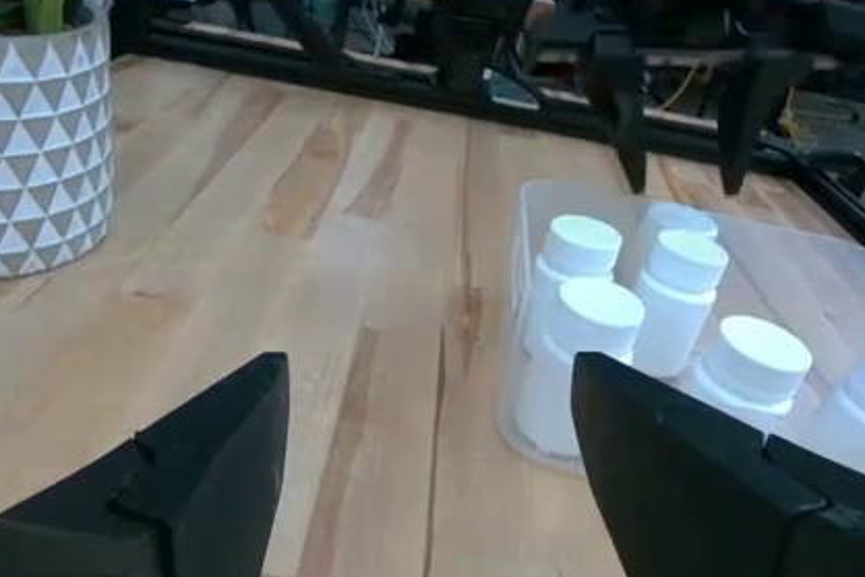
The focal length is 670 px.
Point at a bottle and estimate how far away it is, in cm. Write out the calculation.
Location: (679, 280)
Edges: (636, 287), (704, 317)
Span in pixels = √((704 - 636)² + (317 - 287)²) = 74 px
Physical span ≈ 3.4 cm
Depth = focal length × physical span / span in pixels = 670 × 3.4 / 74 = 30.8 cm
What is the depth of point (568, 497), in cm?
28.5
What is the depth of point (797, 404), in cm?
37.0
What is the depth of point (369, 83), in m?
0.738
